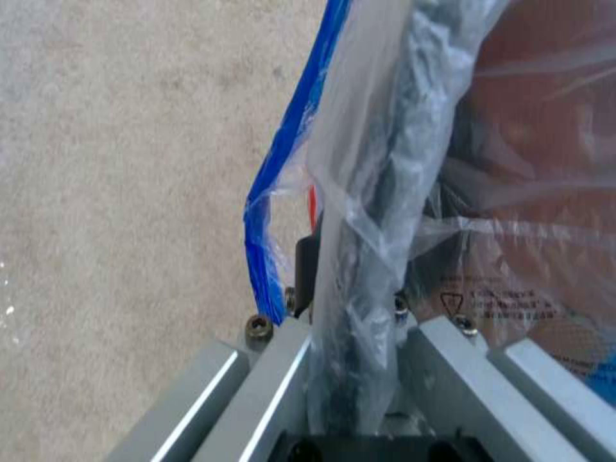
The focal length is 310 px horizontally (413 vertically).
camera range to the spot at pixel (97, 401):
40 centimeters
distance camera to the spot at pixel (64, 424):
40 centimeters
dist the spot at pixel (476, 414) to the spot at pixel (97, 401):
48 centimeters
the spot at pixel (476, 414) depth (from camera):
7 centimeters
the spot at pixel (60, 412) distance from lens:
40 centimeters
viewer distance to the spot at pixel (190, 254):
42 centimeters
